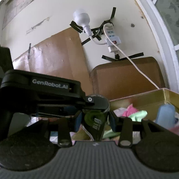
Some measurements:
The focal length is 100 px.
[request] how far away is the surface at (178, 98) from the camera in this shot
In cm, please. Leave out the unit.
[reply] 23.1
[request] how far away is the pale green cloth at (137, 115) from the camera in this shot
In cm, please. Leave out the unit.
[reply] 24.0
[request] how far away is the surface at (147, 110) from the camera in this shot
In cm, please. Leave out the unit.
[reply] 36.7
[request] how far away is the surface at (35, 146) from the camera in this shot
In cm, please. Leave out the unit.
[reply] 4.8
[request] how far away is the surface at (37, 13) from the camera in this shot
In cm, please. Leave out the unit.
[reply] 56.7
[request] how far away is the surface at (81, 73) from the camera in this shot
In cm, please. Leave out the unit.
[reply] 53.4
